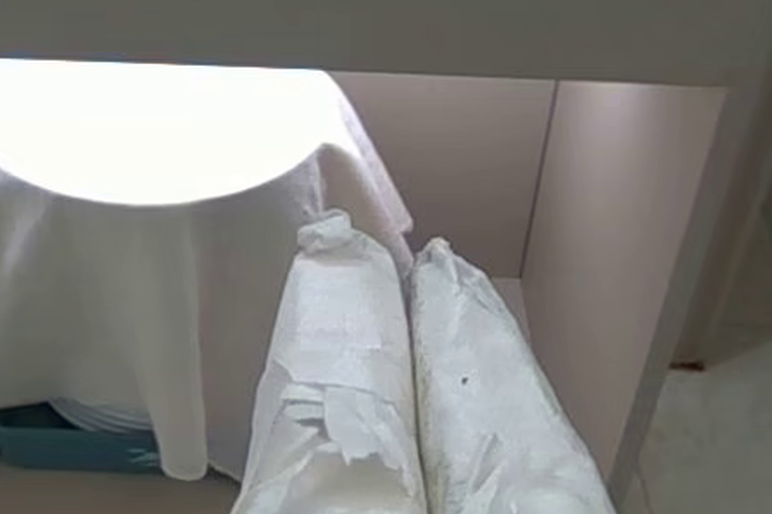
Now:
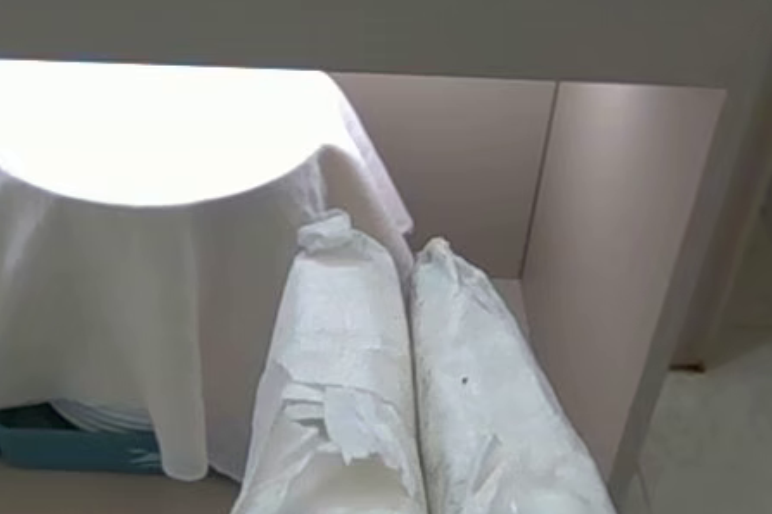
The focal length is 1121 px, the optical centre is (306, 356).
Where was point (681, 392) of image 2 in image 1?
[681, 391]
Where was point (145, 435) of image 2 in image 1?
[145, 434]
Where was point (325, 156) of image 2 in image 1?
[325, 154]
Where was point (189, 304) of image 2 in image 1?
[188, 303]
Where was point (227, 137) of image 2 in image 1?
[226, 136]
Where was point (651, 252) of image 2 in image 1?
[652, 252]
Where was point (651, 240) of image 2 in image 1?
[652, 240]
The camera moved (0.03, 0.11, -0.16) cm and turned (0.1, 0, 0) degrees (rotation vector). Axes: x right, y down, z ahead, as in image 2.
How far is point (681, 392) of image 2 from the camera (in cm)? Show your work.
Same point in image 1: (681, 391)
Lens distortion: small
Without the rotation = (681, 391) rotated by (-0.1, 0, 0) degrees = (681, 393)
Parallax in y = 393 - 392 = 1 px, too small to triangulate
Estimated depth ≈ 151.2 cm
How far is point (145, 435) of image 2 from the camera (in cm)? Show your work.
Same point in image 1: (145, 434)
Lens distortion: small
Without the rotation = (145, 434) rotated by (-0.1, 0, 0) degrees = (145, 436)
Parallax in y = 436 - 435 = 1 px, too small to triangulate
Estimated depth ≈ 85.0 cm
